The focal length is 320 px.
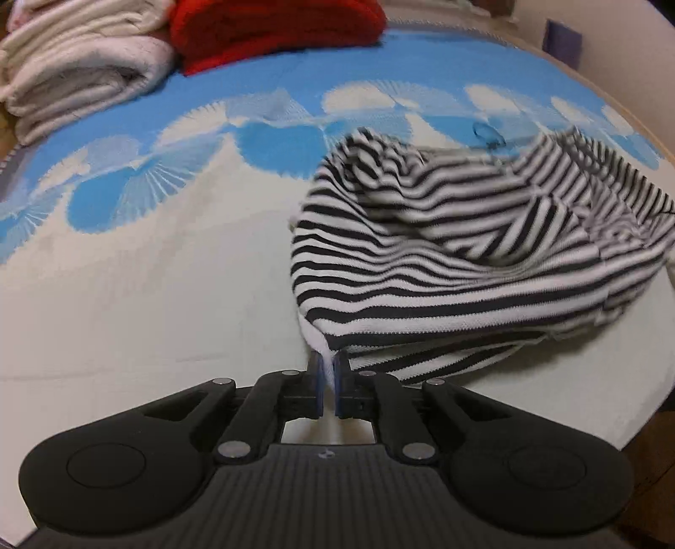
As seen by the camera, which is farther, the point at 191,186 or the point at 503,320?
the point at 191,186

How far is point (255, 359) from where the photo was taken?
225 millimetres

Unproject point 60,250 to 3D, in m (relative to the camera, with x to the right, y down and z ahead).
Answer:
(-0.351, -0.042, 0.296)

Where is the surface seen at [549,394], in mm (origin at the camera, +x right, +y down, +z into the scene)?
(174, 89, 194)

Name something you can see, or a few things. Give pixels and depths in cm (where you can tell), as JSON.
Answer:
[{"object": "black-and-white striped garment", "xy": [464, 262]}, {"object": "blue-and-cream patterned bed cover", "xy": [147, 275], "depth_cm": 27.1}, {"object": "folded red knit", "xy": [274, 30], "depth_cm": 61.2}]

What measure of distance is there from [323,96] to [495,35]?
1362 mm

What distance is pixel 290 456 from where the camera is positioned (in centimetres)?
6.1

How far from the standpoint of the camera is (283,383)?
0.097m

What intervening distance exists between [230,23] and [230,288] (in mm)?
723

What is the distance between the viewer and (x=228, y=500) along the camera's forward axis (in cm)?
4.5

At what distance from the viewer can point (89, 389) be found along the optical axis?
202 mm

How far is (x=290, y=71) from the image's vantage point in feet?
1.934

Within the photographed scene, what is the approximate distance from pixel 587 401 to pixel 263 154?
446 millimetres

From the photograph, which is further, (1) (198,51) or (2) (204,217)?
(1) (198,51)

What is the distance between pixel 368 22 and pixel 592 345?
89.2 cm

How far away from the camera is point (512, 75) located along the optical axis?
66.0 cm

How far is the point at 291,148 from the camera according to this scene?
0.384m

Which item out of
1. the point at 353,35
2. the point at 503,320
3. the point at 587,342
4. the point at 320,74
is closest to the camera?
the point at 503,320
